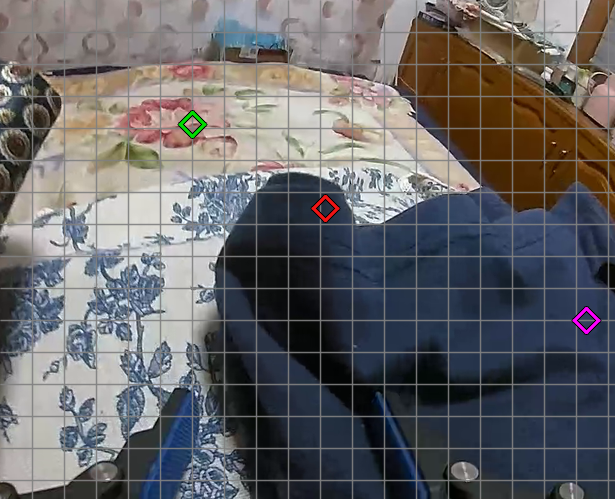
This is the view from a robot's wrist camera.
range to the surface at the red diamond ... 11.2 cm.
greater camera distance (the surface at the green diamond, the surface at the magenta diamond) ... The surface at the green diamond.
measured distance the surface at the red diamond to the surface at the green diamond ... 79.7 cm.
